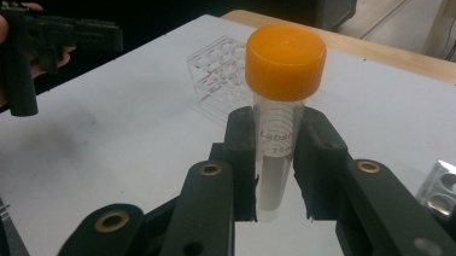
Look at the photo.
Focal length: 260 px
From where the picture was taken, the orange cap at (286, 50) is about 2.7 inches away.
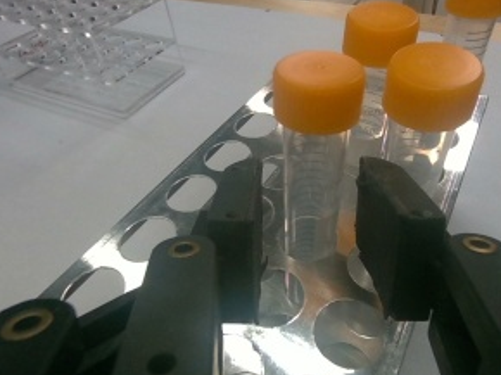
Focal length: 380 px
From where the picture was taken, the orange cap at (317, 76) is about 3.2 inches away.
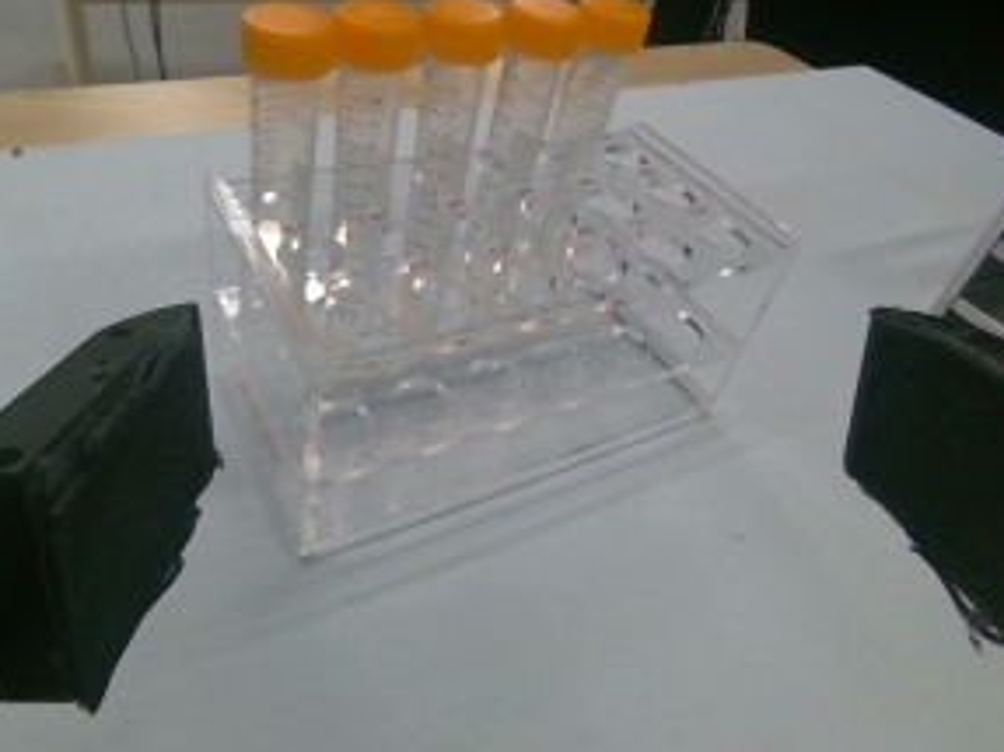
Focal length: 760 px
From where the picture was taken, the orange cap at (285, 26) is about 6.6 inches away.
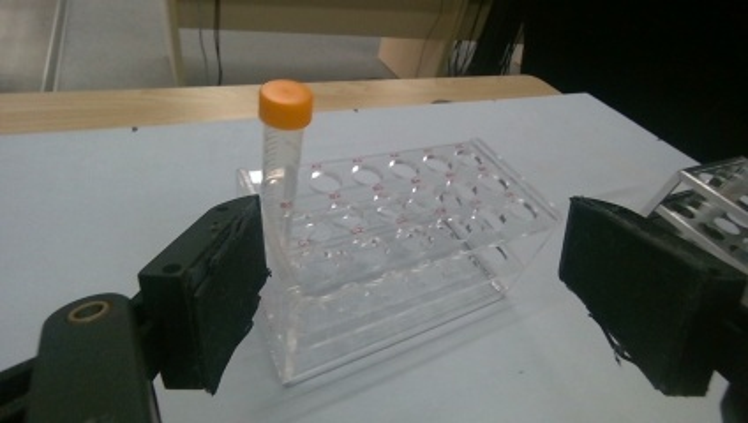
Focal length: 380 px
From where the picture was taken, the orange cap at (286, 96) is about 5.7 inches away.
